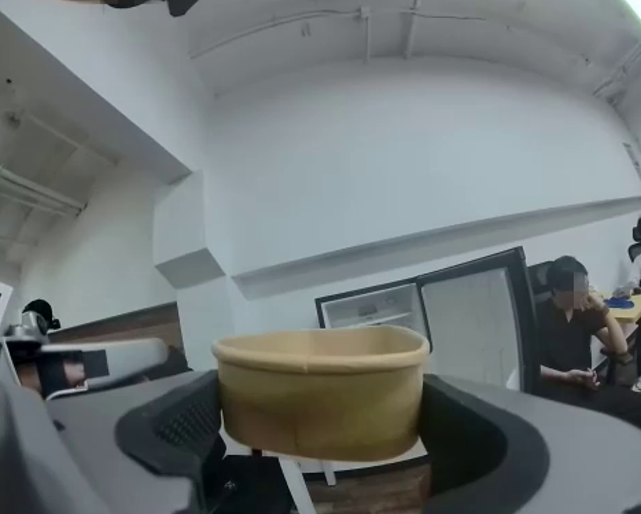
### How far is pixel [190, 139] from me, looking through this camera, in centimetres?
About 113.1 cm.

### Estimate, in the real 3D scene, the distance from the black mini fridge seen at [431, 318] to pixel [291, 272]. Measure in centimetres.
About 83.1 cm.

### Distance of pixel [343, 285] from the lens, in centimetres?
About 118.8 cm.

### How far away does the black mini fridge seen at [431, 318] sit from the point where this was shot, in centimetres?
About 63.4 cm.

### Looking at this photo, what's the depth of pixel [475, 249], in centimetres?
About 111.8 cm.

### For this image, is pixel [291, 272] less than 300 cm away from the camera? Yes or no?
Yes.

